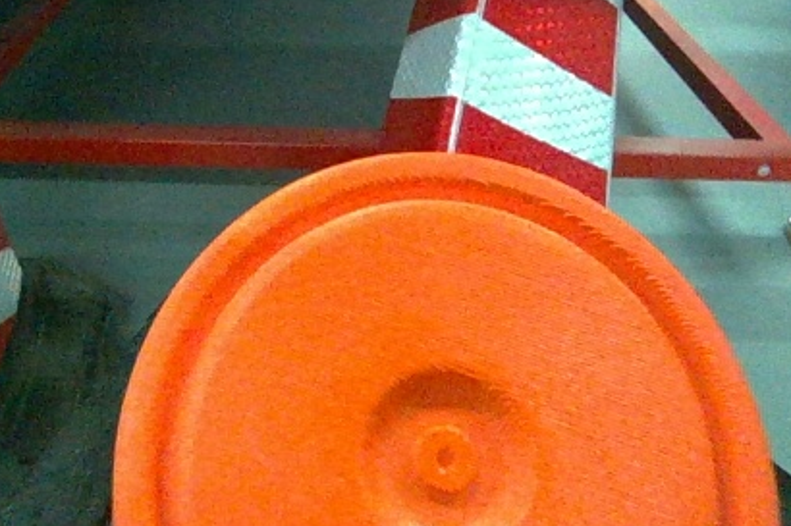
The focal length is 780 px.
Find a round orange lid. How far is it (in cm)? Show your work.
Position in the image: (429, 380)
Edge pixels: (134, 375), (741, 375)
Size in the image = 741 - 134 = 607 px
True size ≈ 4.9 cm
Distance = focal length × true size / size in the image = 780 × 4.9 / 607 = 6.3 cm
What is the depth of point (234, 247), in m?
0.063
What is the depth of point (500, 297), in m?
0.062
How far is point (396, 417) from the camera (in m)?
0.062
